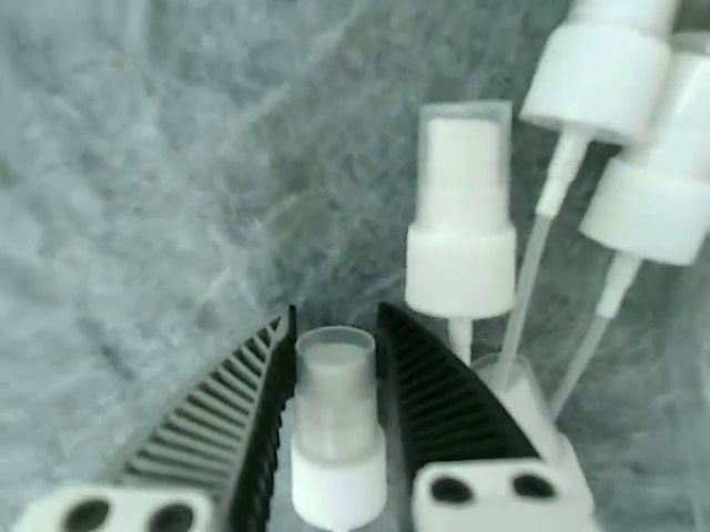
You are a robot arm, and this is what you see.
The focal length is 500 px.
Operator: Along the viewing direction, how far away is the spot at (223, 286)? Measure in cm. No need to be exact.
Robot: 11
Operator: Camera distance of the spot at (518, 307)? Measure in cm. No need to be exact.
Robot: 11
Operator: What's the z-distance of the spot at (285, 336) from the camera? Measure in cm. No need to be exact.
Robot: 11
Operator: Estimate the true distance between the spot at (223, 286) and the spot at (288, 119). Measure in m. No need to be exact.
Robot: 0.04
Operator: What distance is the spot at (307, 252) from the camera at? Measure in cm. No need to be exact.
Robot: 11
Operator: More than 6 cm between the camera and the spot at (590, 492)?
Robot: Yes.
